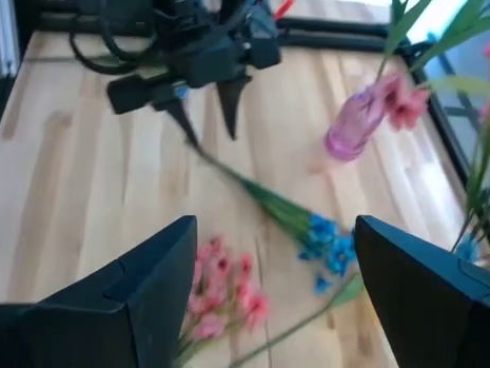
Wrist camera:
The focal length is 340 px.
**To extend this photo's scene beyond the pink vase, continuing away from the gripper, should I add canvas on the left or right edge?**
Right.

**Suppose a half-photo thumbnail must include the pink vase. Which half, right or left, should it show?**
Right.

